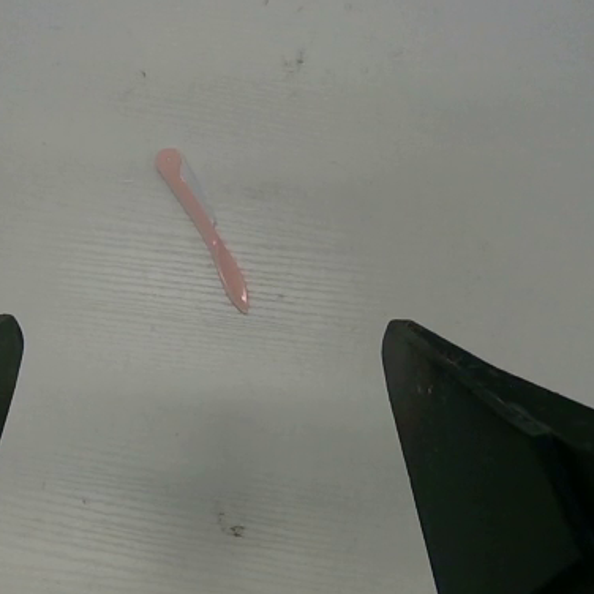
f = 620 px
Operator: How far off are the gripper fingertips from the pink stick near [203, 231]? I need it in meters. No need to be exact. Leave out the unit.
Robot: 0.21
